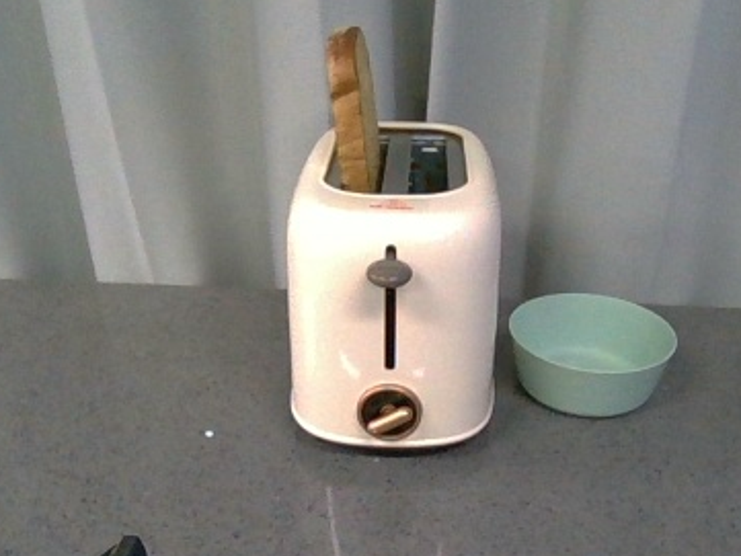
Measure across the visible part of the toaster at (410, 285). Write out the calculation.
Physical span ≈ 12.3 cm
Edges: (288, 285), (497, 285)
Apparent span = 497 - 288 = 209 px
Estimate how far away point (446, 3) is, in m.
0.59
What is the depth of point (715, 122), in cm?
65.7
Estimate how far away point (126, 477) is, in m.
0.52
